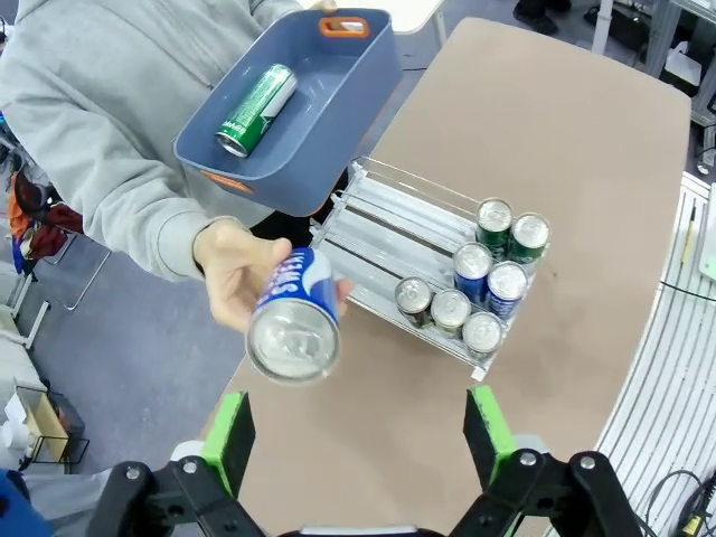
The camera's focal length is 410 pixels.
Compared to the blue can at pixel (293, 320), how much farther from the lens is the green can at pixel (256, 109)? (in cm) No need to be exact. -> 27 centimetres
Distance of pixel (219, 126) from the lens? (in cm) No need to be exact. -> 48 centimetres
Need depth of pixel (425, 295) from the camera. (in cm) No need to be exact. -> 53 centimetres
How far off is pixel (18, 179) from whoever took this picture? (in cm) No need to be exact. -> 153 centimetres
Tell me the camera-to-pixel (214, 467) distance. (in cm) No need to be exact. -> 9 centimetres
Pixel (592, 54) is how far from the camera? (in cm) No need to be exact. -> 73 centimetres
